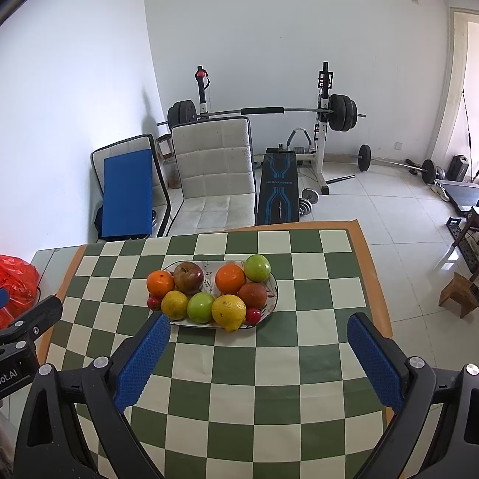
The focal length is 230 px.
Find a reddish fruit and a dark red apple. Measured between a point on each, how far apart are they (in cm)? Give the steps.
Reddish fruit: pixel (254, 295), depth ≈ 40.6 cm
Dark red apple: pixel (188, 276), depth ≈ 43.3 cm
Difference across the image ≈ 13.3 cm
Depth difference = 43.3 − 40.6 = 2.7 cm
Total distance = √(difference across the image² + depth difference²) = √(13.3² + 2.7²) = 13.6 cm
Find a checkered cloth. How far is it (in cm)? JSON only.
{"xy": [278, 398], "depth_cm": 33.2}
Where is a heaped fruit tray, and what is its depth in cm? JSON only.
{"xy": [209, 266], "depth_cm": 49.7}
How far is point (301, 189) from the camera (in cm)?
190.2
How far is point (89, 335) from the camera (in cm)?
40.3
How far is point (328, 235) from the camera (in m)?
0.57
